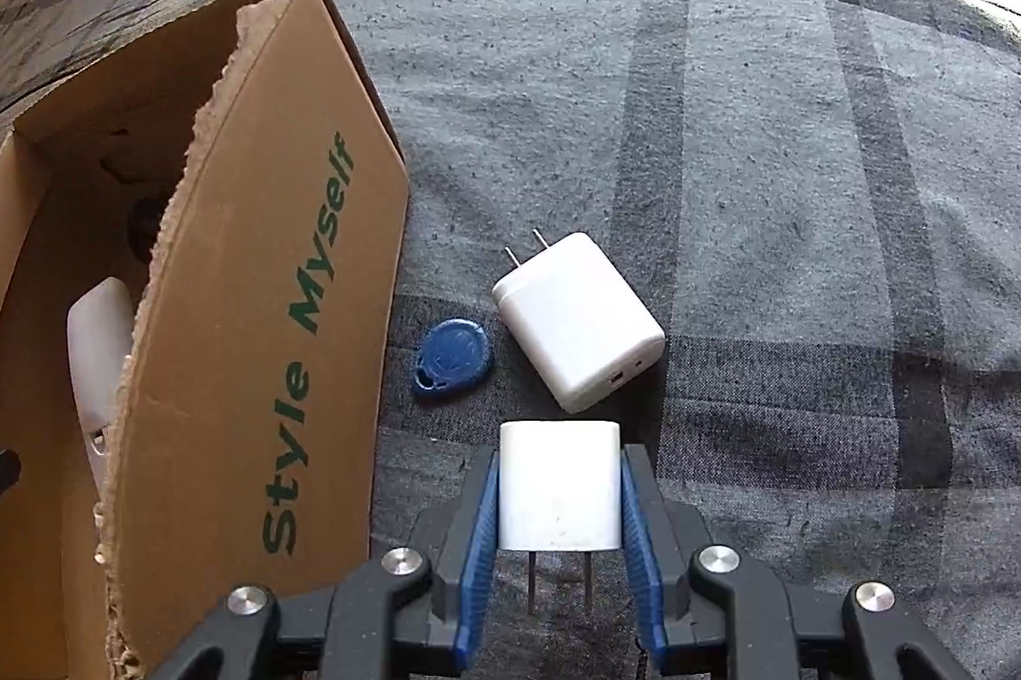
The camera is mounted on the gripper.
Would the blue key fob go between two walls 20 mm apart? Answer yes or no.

no

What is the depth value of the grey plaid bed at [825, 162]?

In this image, the depth of the grey plaid bed is roughly 207 mm.

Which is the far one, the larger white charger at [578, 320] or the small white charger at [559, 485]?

Comparing the small white charger at [559, 485] and the larger white charger at [578, 320], the more distant object is the larger white charger.

